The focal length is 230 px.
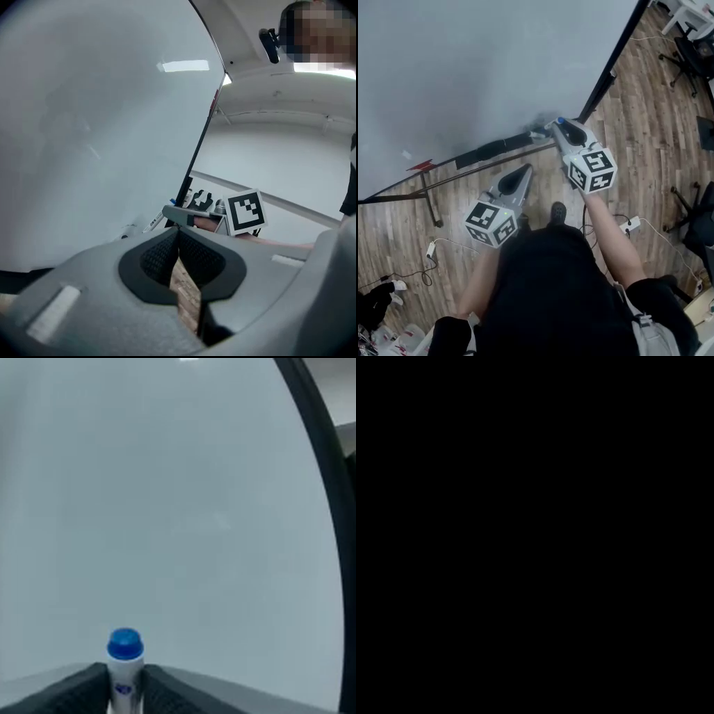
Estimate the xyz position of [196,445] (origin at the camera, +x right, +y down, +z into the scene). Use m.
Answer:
(0.015, -0.068, 0.168)

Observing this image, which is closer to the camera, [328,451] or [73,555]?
[328,451]

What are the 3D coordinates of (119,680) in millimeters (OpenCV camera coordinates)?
(-26, 69, 94)

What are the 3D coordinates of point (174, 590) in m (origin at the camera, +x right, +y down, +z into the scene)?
(-0.002, 0.040, 0.167)

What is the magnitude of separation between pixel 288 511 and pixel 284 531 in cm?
1.4

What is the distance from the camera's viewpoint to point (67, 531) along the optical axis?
18.1cm

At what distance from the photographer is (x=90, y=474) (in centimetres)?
17.9

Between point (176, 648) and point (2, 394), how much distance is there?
0.330 metres

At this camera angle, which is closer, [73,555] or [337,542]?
[337,542]

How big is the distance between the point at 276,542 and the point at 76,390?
216 millimetres

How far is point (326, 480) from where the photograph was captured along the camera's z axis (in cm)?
15.3

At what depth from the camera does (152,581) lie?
0.557 feet

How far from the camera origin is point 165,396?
0.172m

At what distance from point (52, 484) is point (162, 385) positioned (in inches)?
5.07

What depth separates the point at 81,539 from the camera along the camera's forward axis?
7.03 inches

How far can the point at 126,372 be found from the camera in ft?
0.583

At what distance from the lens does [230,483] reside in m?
0.164

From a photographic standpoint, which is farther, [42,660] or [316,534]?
[42,660]

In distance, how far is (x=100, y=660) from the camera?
17.3 cm

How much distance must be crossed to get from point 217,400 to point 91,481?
119 mm

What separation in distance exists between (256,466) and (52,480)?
0.559 ft
